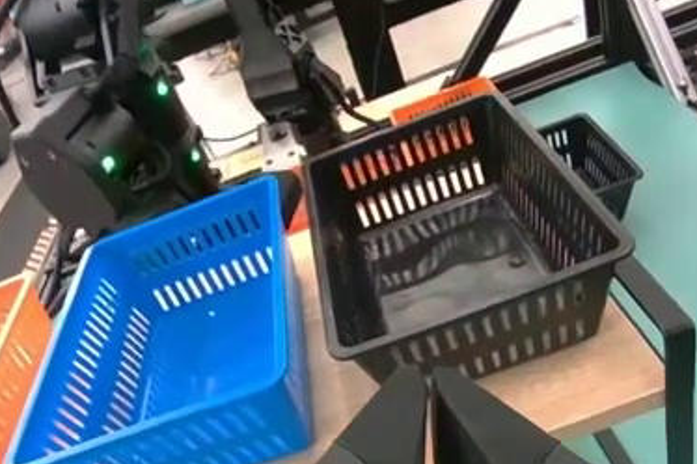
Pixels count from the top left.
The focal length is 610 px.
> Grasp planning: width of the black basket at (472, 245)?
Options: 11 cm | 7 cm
11 cm
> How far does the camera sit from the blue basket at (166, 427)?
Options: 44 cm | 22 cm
22 cm
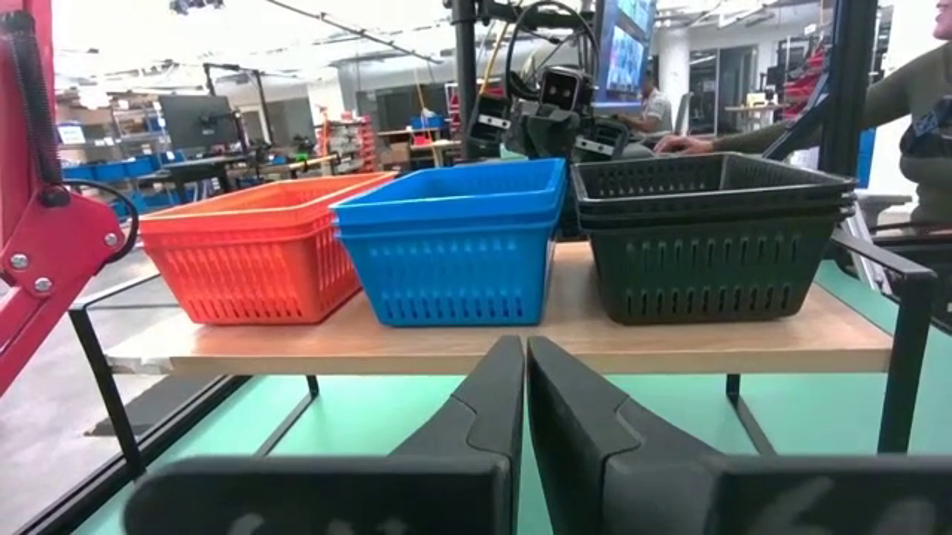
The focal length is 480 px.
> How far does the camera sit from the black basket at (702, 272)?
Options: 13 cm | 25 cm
25 cm
